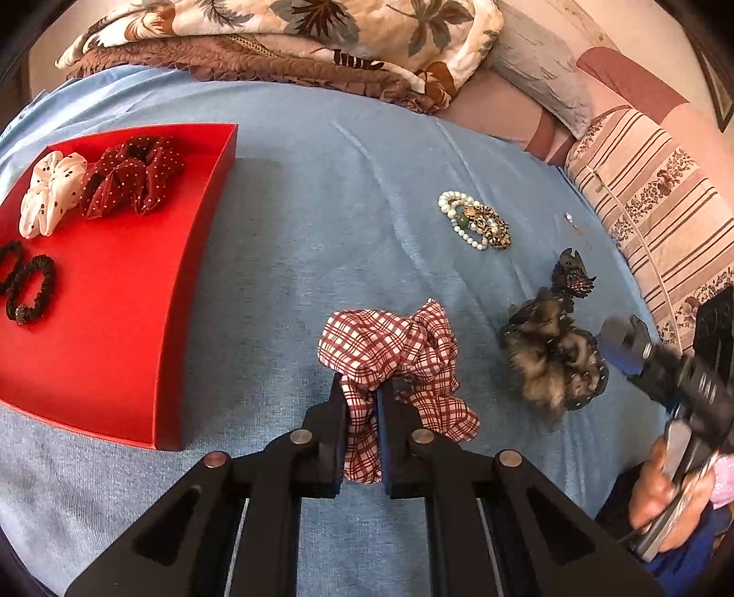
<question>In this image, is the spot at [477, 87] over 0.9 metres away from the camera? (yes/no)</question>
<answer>no</answer>
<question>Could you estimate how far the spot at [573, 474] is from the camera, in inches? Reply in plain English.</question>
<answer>The camera sees the spot at [573, 474] at a depth of 6.1 inches.</answer>
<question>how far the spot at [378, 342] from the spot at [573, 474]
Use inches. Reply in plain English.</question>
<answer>distance from the spot at [378, 342] to the spot at [573, 474] is roughly 8.5 inches</answer>
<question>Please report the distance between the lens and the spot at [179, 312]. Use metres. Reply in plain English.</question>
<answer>The camera is separated from the spot at [179, 312] by 0.114 metres.</answer>
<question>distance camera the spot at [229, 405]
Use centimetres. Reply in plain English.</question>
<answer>In this image, the depth of the spot at [229, 405] is roughly 12.2 centimetres.</answer>
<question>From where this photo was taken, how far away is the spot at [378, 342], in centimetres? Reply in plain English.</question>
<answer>The depth of the spot at [378, 342] is 10.9 centimetres.</answer>
